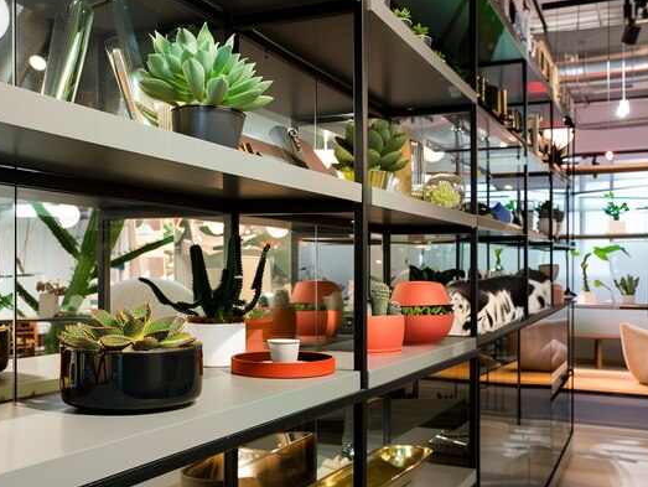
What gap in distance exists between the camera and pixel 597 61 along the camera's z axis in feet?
19.9

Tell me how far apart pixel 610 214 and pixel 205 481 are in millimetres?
6115

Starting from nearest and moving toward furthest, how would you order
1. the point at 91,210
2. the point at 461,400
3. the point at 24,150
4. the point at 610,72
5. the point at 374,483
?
the point at 24,150 < the point at 91,210 < the point at 374,483 < the point at 461,400 < the point at 610,72

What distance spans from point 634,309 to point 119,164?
6570 millimetres

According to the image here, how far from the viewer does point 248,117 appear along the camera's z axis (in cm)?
174

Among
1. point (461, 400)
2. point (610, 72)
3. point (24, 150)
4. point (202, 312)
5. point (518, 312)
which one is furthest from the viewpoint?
point (610, 72)

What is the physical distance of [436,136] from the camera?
2.65 meters

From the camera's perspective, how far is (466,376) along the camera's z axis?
249cm

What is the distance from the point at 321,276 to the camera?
1.80 meters

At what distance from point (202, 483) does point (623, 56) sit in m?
5.67

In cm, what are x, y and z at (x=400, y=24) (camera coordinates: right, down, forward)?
(19, -53, 172)

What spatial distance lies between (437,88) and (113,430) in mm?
1816

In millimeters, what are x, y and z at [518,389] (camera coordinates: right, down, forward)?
(961, 722, 3514)

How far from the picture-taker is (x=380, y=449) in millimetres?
2212

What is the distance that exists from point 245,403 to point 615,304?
21.4 feet

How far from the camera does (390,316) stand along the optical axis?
188 centimetres

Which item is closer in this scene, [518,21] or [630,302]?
[518,21]

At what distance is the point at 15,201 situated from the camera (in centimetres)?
112

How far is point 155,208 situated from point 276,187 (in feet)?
1.00

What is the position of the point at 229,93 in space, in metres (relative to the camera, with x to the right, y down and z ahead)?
(-0.14, -0.23, 1.09)

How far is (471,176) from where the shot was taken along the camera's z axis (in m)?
2.46

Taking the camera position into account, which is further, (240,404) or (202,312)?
(202,312)

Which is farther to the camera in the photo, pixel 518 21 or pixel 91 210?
pixel 518 21
